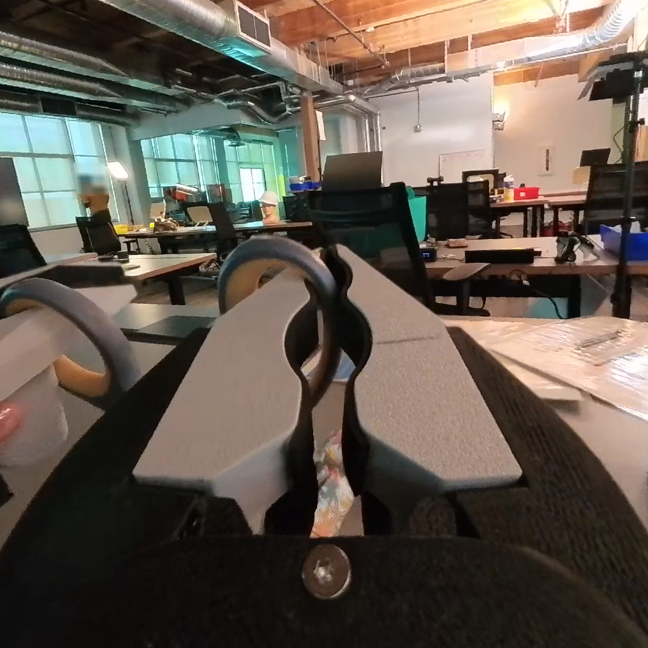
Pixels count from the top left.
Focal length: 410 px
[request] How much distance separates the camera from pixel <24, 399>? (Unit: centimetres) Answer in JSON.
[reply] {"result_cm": 15.4}
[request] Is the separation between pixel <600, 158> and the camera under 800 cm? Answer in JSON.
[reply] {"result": true}
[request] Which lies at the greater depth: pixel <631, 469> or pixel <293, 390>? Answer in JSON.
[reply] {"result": "pixel <631, 469>"}
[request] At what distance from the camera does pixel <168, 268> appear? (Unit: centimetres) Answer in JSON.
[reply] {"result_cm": 255.4}
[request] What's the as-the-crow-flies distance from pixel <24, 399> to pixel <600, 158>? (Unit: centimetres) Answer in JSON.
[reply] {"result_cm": 599.3}
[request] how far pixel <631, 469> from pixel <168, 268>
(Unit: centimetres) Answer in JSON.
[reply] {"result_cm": 259.4}
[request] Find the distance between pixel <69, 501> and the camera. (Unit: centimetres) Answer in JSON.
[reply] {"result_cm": 6.5}
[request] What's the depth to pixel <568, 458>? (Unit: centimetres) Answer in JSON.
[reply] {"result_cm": 6.9}
